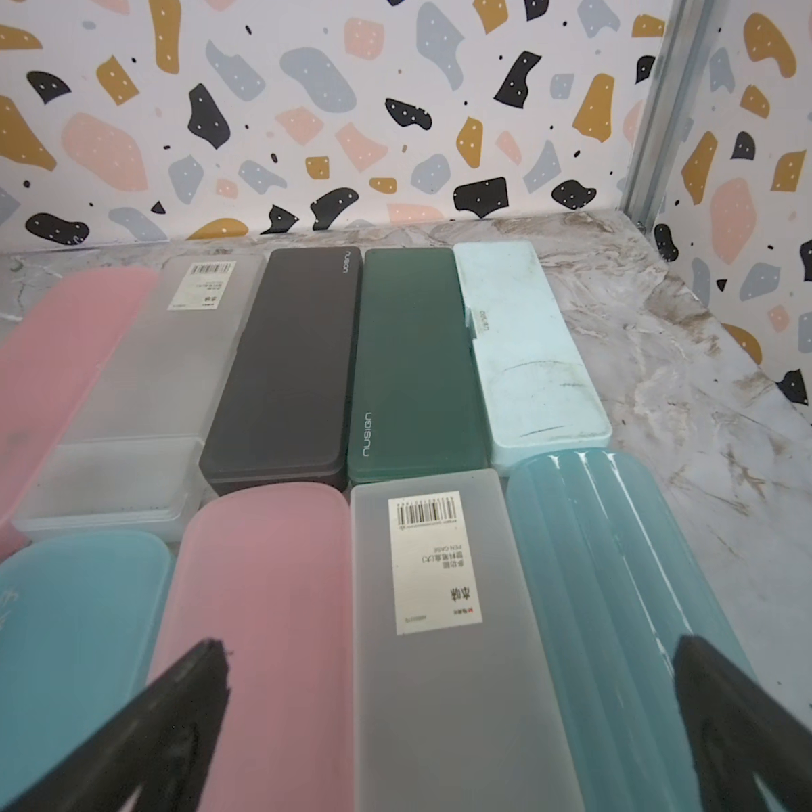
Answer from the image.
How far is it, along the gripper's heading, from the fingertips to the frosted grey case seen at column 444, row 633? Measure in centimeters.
Roughly 6 centimeters
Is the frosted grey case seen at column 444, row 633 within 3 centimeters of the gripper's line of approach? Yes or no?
No
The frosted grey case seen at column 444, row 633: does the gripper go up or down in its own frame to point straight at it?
Down
